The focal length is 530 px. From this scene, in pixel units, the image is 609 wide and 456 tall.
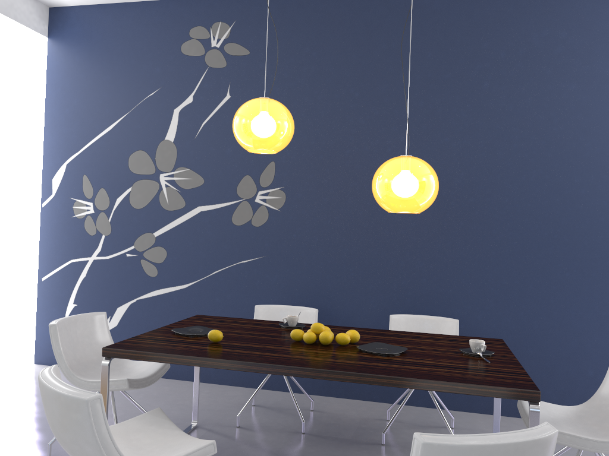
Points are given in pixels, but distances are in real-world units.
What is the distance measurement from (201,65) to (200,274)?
190 cm

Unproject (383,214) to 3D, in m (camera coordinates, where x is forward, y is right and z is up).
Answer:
(4.41, 0.66, 0.12)

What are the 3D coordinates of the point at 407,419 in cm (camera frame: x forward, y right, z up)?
(402, 79, -146)

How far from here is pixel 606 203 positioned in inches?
158

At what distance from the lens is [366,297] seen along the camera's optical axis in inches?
174

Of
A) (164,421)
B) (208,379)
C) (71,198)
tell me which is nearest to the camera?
(164,421)

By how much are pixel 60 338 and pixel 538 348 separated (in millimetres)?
3435

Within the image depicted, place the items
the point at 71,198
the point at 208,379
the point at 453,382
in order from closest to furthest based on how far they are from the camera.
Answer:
the point at 453,382 → the point at 208,379 → the point at 71,198

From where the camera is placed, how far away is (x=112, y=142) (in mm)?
4989

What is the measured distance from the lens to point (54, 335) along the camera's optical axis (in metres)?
3.12

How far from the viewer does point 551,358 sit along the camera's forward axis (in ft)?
13.4

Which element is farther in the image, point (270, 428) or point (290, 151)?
point (290, 151)

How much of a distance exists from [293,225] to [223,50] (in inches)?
67.6

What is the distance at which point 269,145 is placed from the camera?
9.69 ft

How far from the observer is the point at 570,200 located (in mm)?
4079

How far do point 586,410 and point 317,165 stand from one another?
2.67 metres

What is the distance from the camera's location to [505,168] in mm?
4192

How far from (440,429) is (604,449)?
151cm

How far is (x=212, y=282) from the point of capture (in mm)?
4742

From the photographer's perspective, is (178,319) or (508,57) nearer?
(508,57)

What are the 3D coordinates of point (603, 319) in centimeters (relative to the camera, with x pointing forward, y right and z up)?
(402, 228, -70)

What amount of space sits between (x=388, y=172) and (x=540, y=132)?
2034 millimetres

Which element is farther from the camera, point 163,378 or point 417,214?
point 163,378
